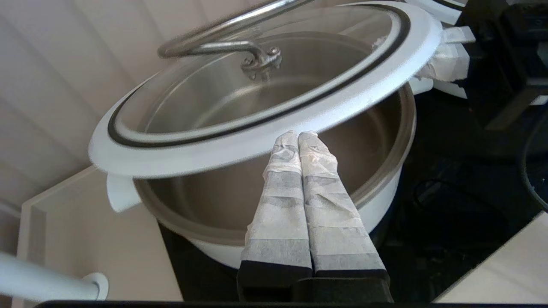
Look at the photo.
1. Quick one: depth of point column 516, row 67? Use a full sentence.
The camera sees point column 516, row 67 at a depth of 179 millimetres.
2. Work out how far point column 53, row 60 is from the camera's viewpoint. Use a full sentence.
By my estimate, point column 53, row 60 is 401 millimetres from the camera.
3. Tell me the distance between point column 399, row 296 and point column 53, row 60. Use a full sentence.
Between point column 399, row 296 and point column 53, row 60, the distance is 540 millimetres.
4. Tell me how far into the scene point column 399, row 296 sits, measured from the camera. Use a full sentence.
From where the picture was taken, point column 399, row 296 is about 278 millimetres away.
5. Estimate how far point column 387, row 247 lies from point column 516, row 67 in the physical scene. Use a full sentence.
The real-world distance between point column 516, row 67 and point column 387, row 247 is approximately 206 millimetres.
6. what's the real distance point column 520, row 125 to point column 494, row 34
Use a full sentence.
The direct distance between point column 520, row 125 and point column 494, row 34 works out to 240 millimetres.
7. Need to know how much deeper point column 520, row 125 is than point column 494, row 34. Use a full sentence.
The offset in depth of point column 520, row 125 relative to point column 494, row 34 is 166 millimetres.
